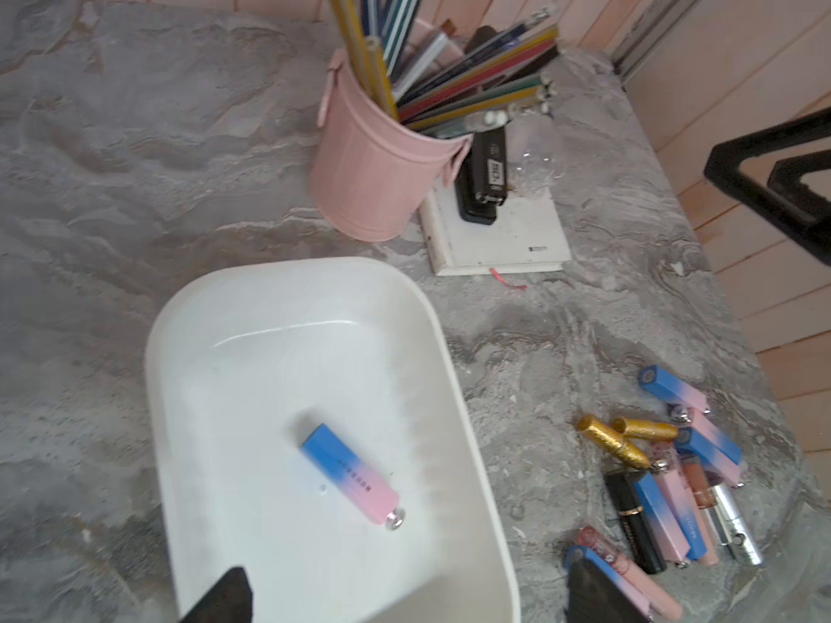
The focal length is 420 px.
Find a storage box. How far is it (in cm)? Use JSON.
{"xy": [159, 411], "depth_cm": 19.7}
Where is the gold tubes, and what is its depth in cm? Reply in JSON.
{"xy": [618, 440], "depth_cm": 36.9}
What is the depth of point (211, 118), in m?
0.324
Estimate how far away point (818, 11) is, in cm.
46.4
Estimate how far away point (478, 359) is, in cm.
35.6
